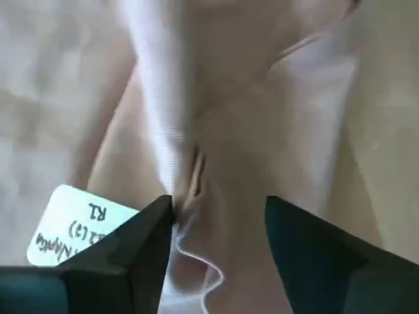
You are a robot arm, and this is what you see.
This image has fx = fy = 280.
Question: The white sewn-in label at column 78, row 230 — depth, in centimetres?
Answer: About 11.6 cm.

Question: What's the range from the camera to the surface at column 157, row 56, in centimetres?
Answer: About 12.9 cm.

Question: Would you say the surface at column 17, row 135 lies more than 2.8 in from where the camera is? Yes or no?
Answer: Yes.

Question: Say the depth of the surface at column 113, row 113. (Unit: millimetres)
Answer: About 139 mm.

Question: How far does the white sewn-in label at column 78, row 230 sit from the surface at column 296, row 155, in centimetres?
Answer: About 10.5 cm.

